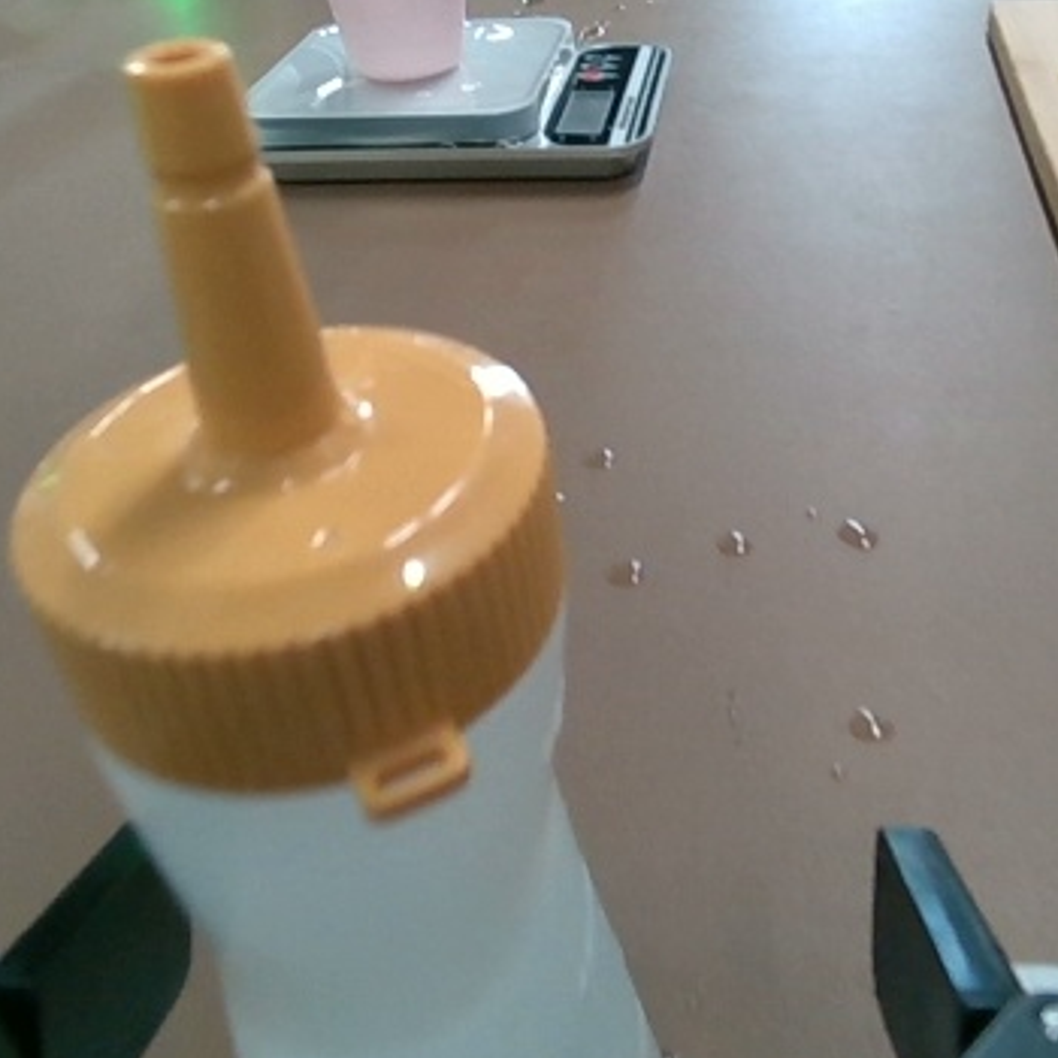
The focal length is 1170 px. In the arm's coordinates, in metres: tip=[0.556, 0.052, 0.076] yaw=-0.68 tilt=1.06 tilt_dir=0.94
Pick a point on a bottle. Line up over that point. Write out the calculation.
Bottle: pixel (291, 548)
Where the gripper would land: (541, 851)
Offset right in the picture ≈ -0.009 m
Offset up in the picture ≈ -0.029 m (as if seen from straight overhead; perspective puts the point's pixel above the landing spot)
Picture right, in the arm's axes = (cos(yaw), sin(yaw)) = (cos(-0.68), sin(-0.68)) = (0.778, -0.629)
Picture up, in the arm's axes = (-sin(yaw), cos(yaw)) = (0.629, 0.778)
Move = offset right × picture right + offset up × picture up = -0.009 × (0.778, -0.629) + (-0.029) × (0.629, 0.778) = (-0.025, -0.017) m
New position = tip + move = (0.556, 0.052) + (-0.025, -0.017) = (0.531, 0.035) m
Length of the move = √((-0.025)² + (-0.017)²) = 0.030 m
Already lined up (within 0.02 m)? 0.030 ≥ 0.02, so no
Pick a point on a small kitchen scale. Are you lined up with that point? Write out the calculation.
Small kitchen scale: pixel (533, 104)
Where the gripper would land: (541, 851)
Offset right in the picture ≈ -0.029 m
Offset up in the picture ≈ 0.427 m
Picture right, in the arm's axes = (cos(yaw), sin(yaw)) = (cos(-0.68), sin(-0.68)) = (0.778, -0.629)
Picture up, in the arm's axes = (-sin(yaw), cos(yaw)) = (0.629, 0.778)
Move = offset right × picture right + offset up × picture up = -0.029 × (0.778, -0.629) + 0.427 × (0.629, 0.778) = (0.246, 0.350) m
New position = tip + move = (0.556, 0.052) + (0.246, 0.350) = (0.802, 0.402) m
Length of the move = √(0.246² + 0.350²) = 0.428 m
Lined up (within 0.02 m)? 0.428 ≥ 0.02, so no
